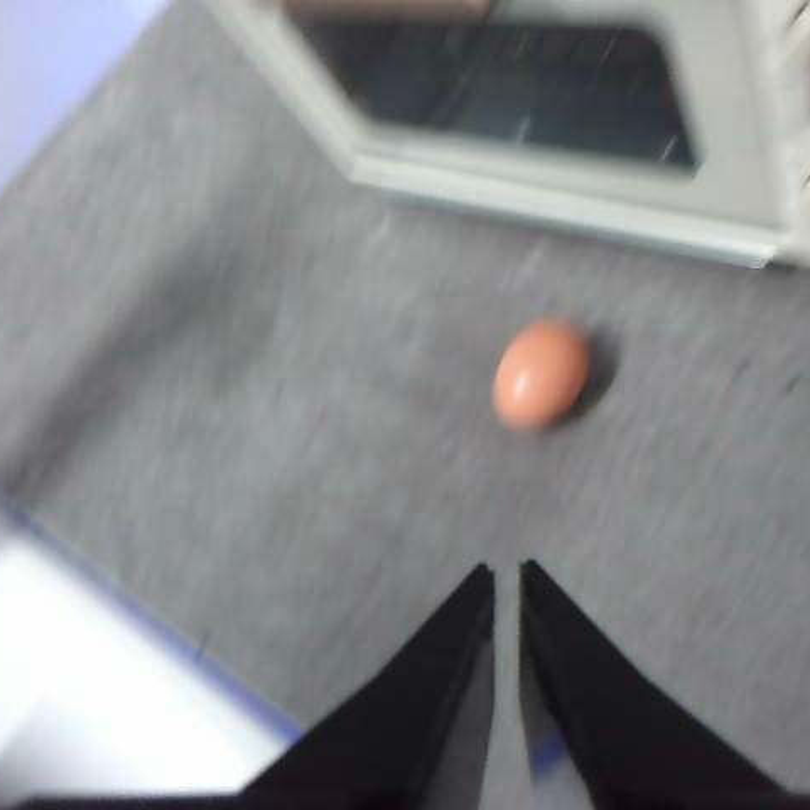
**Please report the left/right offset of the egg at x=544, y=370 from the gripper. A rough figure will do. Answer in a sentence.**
The side offset from the fingertips to the egg at x=544, y=370 works out to 2 centimetres to the right.

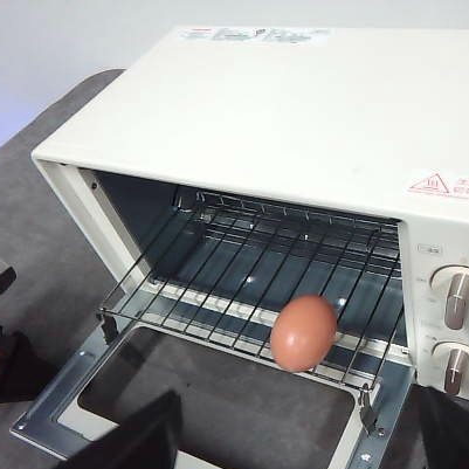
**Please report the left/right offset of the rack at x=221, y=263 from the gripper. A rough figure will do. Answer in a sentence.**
The side offset from the fingertips to the rack at x=221, y=263 works out to 8 centimetres to the left.

